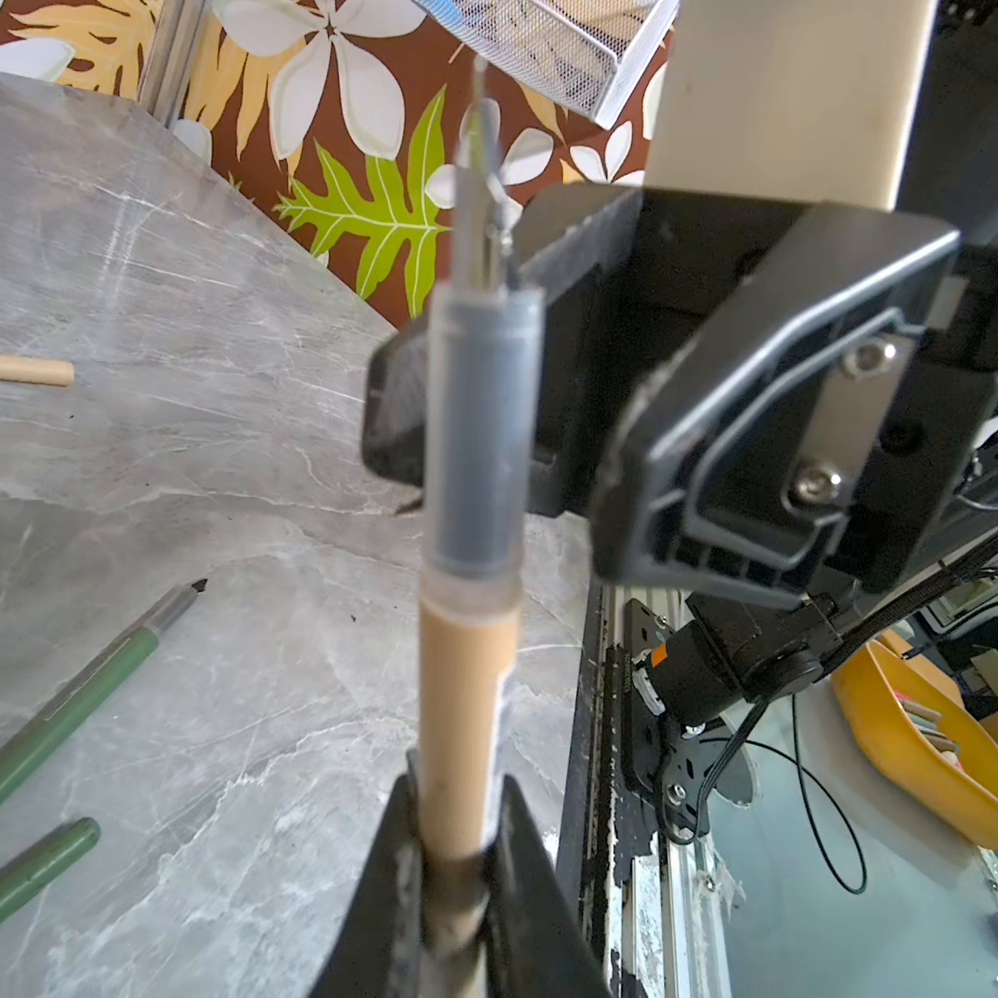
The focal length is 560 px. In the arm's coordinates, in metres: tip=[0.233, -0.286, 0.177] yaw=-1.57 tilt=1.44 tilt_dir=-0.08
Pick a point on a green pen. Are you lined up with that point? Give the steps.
Green pen: at (14, 763)
Where the gripper would land if lowered straight down: (446, 817)
Gap right in the picture ≈ -0.079 m
Gap up in the picture ≈ 0.062 m
Picture right, in the arm's axes = (cos(yaw), sin(yaw)) = (cos(-1.57), sin(-1.57)) = (0.001, -1.000)
Picture up, in the arm's axes = (-sin(yaw), cos(yaw)) = (1.000, 0.001)
Move = gap right · picture right + gap up · picture up = -0.079 · (0.001, -1.000) + 0.062 · (1.000, 0.001) = (0.062, 0.079) m
Goal = tip + move = (0.233, -0.286) + (0.062, 0.079) = (0.295, -0.207) m
Length of the move = √(0.062² + 0.079²) = 0.100 m
Lined up (within 0.02 m)? 0.100 ≥ 0.02, so no
